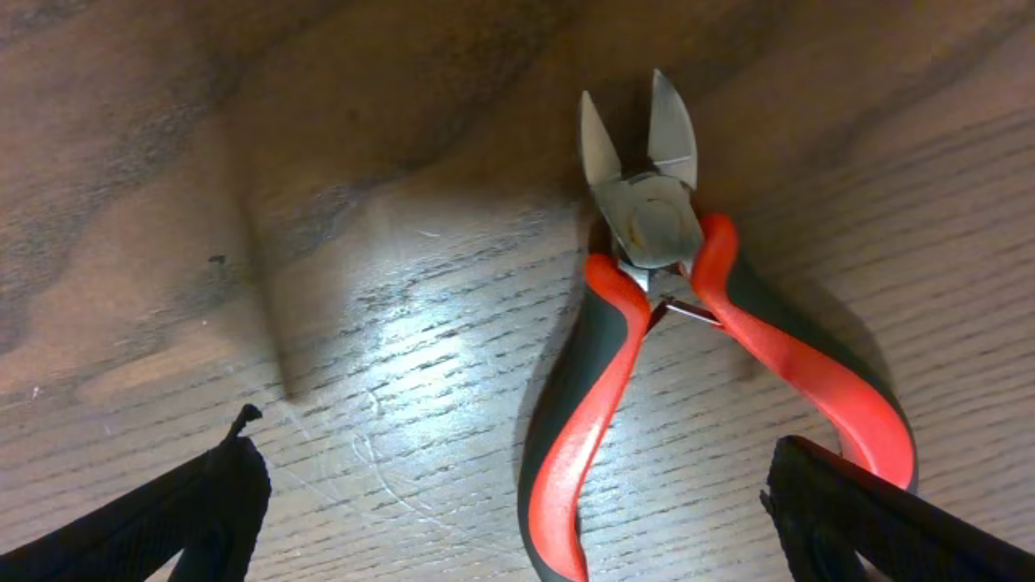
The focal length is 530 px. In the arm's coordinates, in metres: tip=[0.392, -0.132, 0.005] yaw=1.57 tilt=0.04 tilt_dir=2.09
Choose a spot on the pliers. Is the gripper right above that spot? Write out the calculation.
Pliers: pixel (663, 241)
Going straight down, the gripper lands at: (509, 421)
Error right in the image ≈ 0.024 m
Error up in the image ≈ 0.044 m
Image right, in the arm's axes = (cos(yaw), sin(yaw)) = (cos(1.57), sin(1.57)) = (0.001, 1.000)
Image up, in the arm's axes = (-sin(yaw), cos(yaw)) = (-1.000, 0.001)
Move = error right · image right + error up · image up = 0.024 · (0.001, 1.000) + 0.044 · (-1.000, 0.001) = (-0.044, 0.024) m
Goal = tip + move = (0.392, -0.132) + (-0.044, 0.024) = (0.348, -0.108) m
Distance to move = √((-0.044)² + 0.024²) = 0.050 m
Lined up (within 0.02 m)? 0.050 ≥ 0.02, so no
